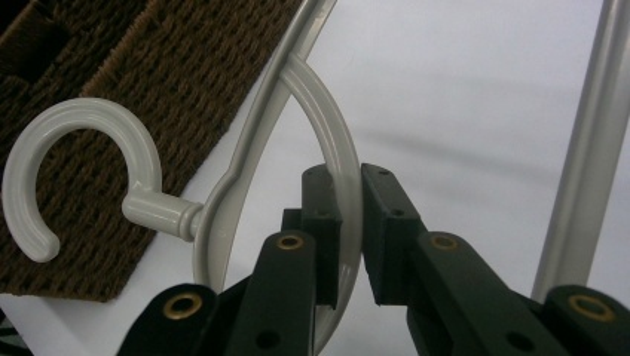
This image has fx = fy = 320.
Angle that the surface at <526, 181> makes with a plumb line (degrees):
90 deg
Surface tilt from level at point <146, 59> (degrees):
87 deg
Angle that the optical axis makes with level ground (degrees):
59 deg
